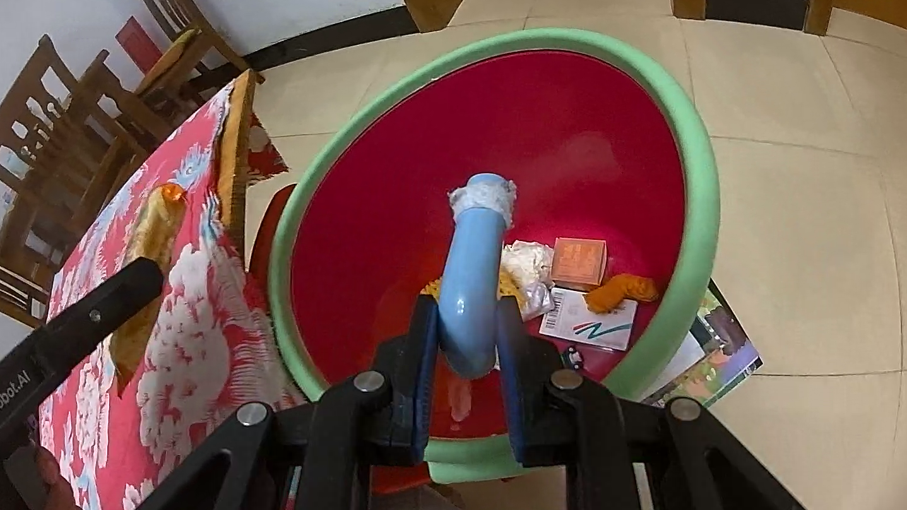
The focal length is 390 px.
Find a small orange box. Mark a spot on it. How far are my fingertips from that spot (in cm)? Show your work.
Where the fingertips would meet: pixel (469, 315), depth ≈ 12.9 cm
Small orange box: pixel (580, 261), depth ≈ 35.2 cm
Ahead = object depth - fingertip depth = 35.2 - 12.9 = 22.3 cm
Right of the fingertips ≈ 10.6 cm
Down from the fingertips ≈ 1.4 cm
Distance = √(ahead² + right² + down²) = √(22.3² + 10.6² + 1.4²) = 24.7 cm
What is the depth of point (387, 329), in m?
0.29
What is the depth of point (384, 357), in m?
0.09
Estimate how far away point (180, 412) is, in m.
0.15
